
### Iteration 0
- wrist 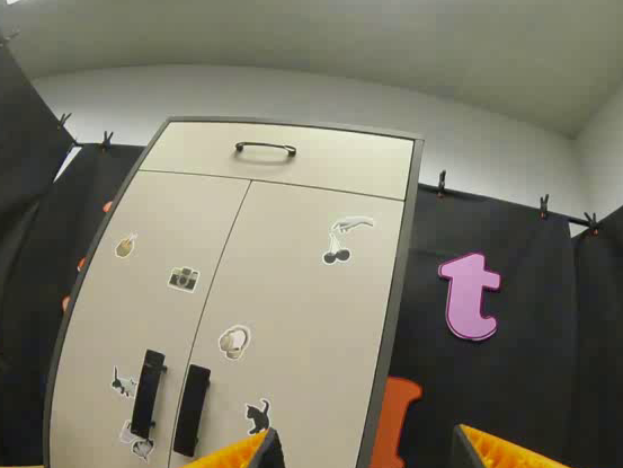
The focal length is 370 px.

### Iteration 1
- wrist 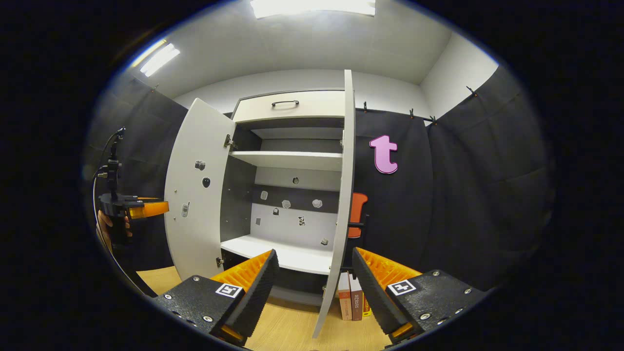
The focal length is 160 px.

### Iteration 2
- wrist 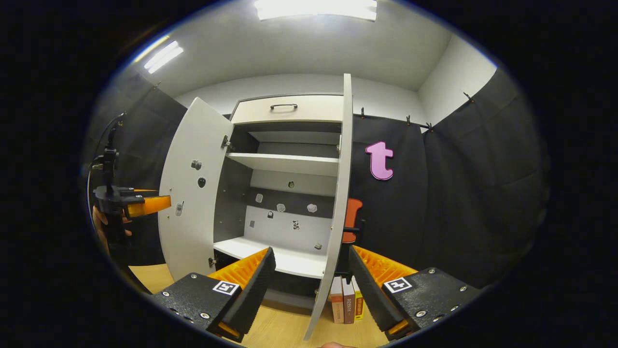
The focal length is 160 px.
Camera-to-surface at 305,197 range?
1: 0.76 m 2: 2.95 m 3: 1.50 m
1
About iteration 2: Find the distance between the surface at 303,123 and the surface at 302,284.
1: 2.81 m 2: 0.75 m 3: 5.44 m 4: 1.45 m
2
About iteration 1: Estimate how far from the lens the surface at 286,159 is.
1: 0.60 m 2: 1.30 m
1
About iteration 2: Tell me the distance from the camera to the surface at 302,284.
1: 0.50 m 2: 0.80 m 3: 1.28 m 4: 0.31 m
1
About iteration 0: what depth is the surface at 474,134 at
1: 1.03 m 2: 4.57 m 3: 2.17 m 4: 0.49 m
3
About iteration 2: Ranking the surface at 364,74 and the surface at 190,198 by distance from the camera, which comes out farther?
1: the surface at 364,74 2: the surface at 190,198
1
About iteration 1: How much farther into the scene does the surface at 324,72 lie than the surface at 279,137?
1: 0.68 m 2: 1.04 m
2
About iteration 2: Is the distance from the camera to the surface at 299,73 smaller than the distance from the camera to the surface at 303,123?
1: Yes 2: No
2
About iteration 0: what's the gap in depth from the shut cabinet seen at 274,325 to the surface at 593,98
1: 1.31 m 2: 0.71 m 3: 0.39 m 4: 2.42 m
1
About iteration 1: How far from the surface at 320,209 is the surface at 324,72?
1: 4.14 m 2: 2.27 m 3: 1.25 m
2
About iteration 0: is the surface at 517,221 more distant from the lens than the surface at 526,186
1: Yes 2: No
2
